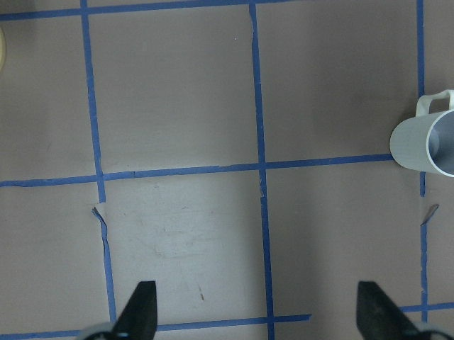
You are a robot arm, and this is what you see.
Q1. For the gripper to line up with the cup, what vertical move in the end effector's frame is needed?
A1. You need 6.6 cm up.

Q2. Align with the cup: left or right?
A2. For the cup, it's right.

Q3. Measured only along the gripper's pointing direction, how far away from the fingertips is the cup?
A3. 24.8 cm along the approach axis.

